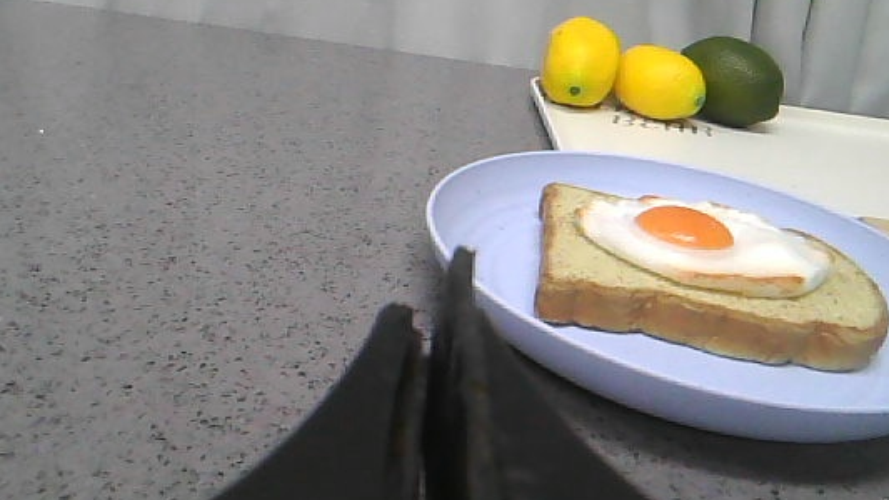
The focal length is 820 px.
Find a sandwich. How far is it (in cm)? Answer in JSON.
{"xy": [706, 270], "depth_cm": 32.0}
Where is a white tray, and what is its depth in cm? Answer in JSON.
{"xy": [808, 140], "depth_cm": 65.9}
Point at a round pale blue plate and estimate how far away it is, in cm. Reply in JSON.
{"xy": [491, 215], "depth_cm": 39.3}
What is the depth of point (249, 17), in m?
0.77
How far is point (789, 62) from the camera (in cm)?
78.4
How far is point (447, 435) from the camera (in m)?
0.10
